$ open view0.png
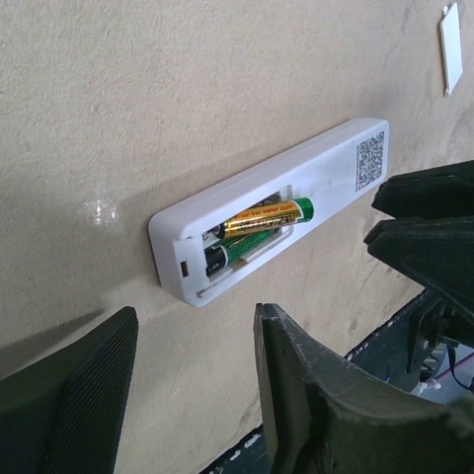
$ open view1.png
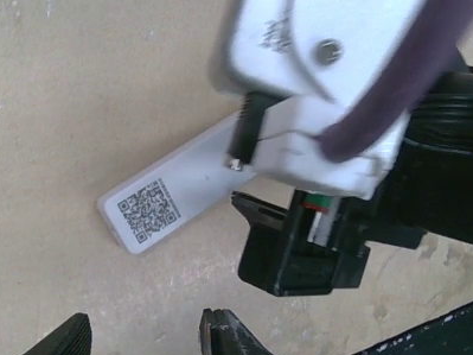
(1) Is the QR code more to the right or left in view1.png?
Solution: left
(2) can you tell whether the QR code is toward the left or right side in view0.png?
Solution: right
